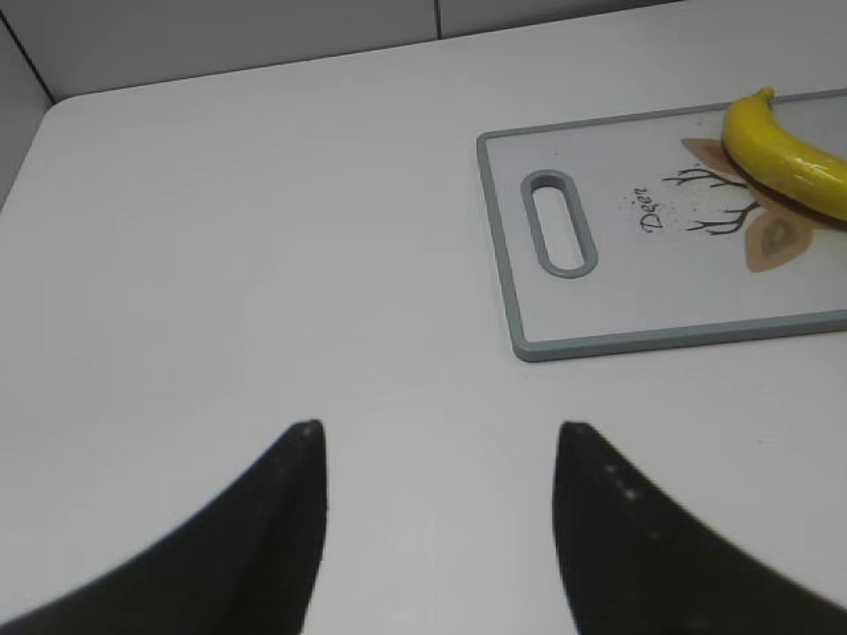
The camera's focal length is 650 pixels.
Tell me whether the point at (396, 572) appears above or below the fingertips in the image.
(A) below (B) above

A

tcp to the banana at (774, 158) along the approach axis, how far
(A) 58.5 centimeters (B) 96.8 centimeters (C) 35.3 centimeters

C

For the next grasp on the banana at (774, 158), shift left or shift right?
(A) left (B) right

B

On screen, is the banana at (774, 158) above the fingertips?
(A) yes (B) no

A

